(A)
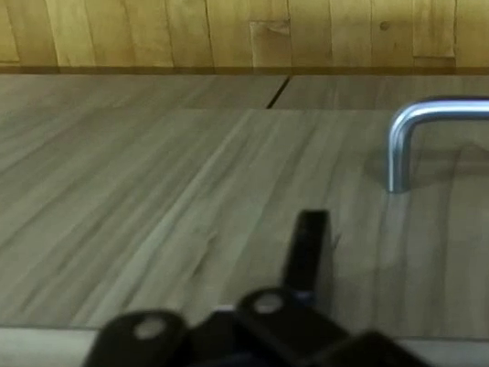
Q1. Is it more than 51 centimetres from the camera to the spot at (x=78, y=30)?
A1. yes

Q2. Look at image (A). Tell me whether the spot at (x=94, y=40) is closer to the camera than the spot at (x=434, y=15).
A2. no

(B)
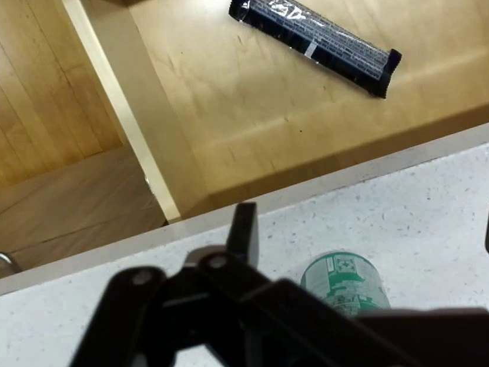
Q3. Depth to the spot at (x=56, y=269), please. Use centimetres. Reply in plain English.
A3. Maybe 33.4 centimetres.

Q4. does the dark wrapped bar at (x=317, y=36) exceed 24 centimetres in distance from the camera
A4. yes

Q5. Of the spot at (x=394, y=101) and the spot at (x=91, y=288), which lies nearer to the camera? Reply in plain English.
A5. The spot at (x=91, y=288) is the nearer one.

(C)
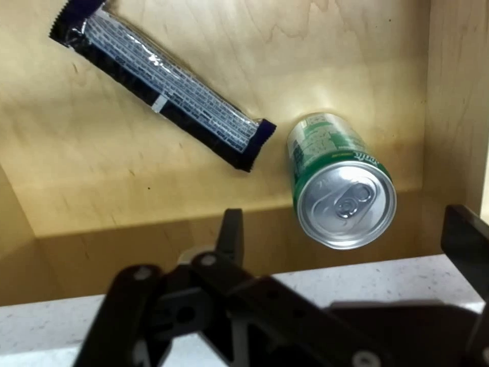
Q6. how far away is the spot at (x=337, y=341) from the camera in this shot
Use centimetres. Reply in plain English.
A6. 7.4 centimetres from the camera.

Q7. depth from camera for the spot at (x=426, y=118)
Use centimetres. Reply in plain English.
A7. Maybe 28.0 centimetres.

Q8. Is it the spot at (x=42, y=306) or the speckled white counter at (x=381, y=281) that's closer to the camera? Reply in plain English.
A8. Looks like the speckled white counter at (x=381, y=281).

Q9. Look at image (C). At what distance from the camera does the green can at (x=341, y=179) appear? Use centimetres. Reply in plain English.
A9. Maybe 19.6 centimetres.

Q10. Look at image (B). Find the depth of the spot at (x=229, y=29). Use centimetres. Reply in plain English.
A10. The camera is 39.5 centimetres from the spot at (x=229, y=29).

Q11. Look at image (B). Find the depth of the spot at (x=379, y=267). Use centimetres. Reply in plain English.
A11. It's 29.4 centimetres away.

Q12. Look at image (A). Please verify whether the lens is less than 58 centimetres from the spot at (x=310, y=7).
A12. no

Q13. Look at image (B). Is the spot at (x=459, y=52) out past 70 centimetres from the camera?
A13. no

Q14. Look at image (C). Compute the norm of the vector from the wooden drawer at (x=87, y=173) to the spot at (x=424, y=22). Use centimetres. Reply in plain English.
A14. Straight line: 28.0 centimetres.

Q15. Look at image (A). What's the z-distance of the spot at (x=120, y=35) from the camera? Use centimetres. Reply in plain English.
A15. About 101.4 centimetres.

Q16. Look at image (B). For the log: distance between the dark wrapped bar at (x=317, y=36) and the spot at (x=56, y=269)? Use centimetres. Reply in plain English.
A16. 27.8 centimetres

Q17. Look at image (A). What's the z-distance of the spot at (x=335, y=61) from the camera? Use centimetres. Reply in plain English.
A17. I'd estimate 94.9 centimetres.

